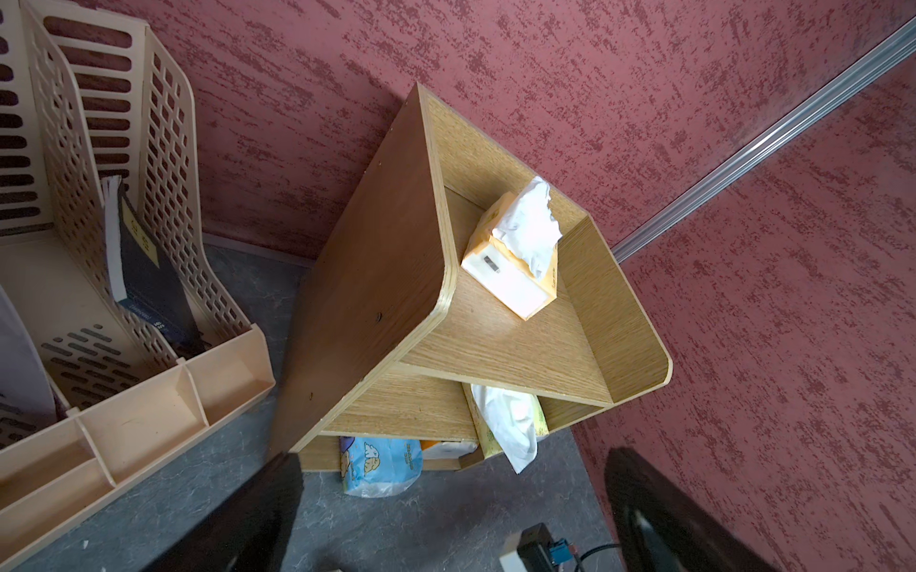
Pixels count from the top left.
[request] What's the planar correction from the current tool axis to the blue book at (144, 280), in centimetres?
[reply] Left by 31.7 cm and down by 5.7 cm
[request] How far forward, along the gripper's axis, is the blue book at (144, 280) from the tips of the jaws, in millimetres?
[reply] 231 mm
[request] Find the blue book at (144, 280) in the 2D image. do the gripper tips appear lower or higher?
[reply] Lower
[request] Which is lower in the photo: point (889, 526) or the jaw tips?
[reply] Point (889, 526)
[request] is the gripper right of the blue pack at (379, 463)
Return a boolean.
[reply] True
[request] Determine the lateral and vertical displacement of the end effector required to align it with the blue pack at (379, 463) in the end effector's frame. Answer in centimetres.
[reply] Left by 10.3 cm and down by 32.0 cm
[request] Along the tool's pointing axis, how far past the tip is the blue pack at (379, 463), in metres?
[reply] 0.228 m
